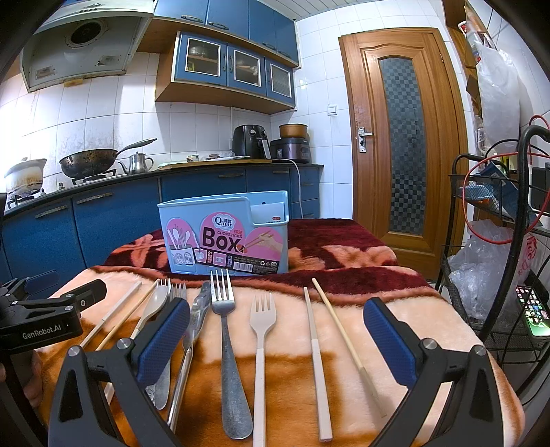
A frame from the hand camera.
Now determine: point <218, 212> or point <152, 339>, which is farther from the camera?

Point <218, 212>

From point <152, 339>, how far is point <108, 185>?

~79.7 cm

What's the range from the camera to point <193, 258>?

~28.8 cm

How far apart, point to point, are point <193, 258> and point <352, 369>?

~24.9 cm

Estimate the true distance between point <218, 212> and point <285, 96>.

~165.4 cm

is point <383, 136> further away than 90 cm from cam

Yes

what is distance of point <352, 369> to the camera

~12.5 cm

